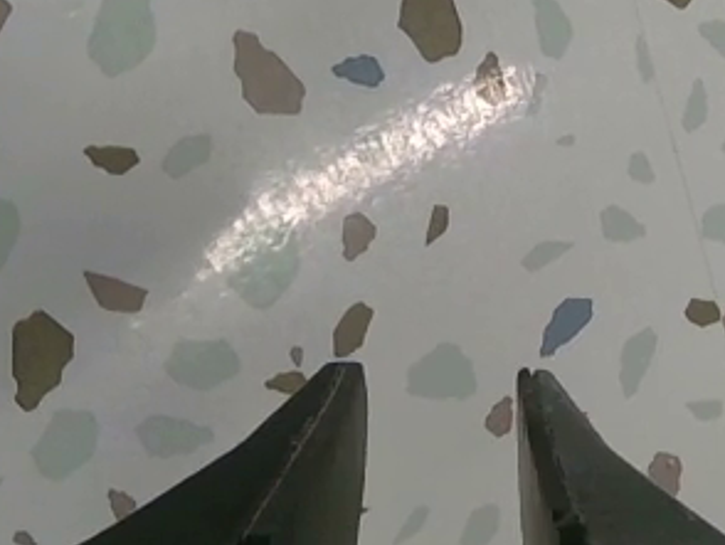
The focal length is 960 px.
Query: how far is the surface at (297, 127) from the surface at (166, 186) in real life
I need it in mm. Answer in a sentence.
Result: The surface at (297, 127) lies at a distance from the surface at (166, 186) of about 31mm.
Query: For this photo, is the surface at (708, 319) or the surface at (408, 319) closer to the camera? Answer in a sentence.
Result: Between the surface at (408, 319) and the surface at (708, 319), the nearer to the camera turns out to be the surface at (408, 319).
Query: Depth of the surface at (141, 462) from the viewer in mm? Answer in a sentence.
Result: The depth of the surface at (141, 462) is 221mm.
